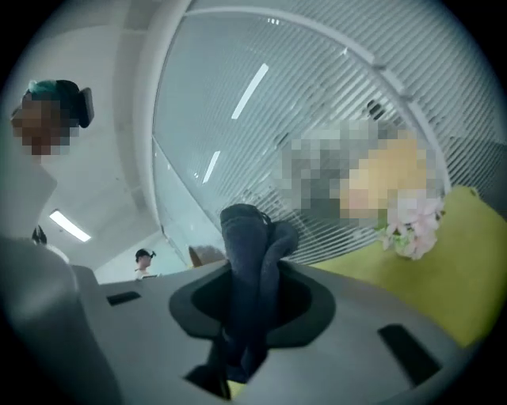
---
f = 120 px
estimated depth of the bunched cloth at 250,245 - 4 inches
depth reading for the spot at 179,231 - 59 inches
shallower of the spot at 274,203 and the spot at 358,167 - the spot at 358,167
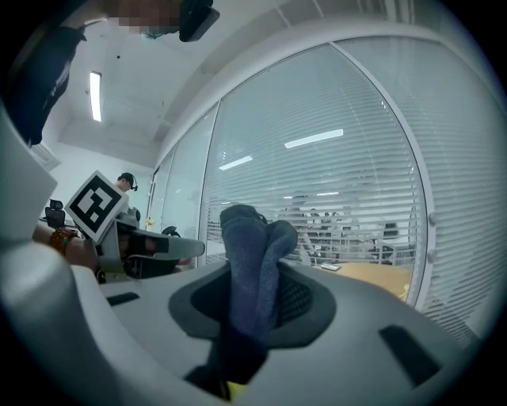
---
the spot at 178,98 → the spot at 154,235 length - 110 inches
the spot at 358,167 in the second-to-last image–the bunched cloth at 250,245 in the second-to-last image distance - 15 inches
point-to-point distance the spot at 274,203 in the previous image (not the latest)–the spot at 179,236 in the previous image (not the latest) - 72 inches
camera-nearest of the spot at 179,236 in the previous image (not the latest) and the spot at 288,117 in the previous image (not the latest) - the spot at 288,117 in the previous image (not the latest)
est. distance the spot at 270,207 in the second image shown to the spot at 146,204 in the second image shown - 137 inches
